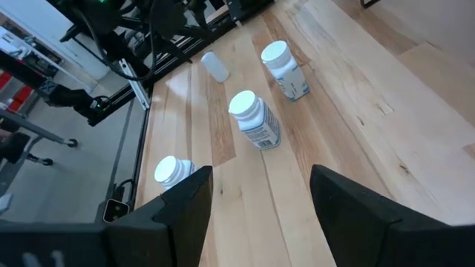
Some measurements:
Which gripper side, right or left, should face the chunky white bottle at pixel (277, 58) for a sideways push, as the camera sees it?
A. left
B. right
B
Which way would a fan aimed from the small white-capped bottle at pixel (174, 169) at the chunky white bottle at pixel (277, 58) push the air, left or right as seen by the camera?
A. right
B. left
A
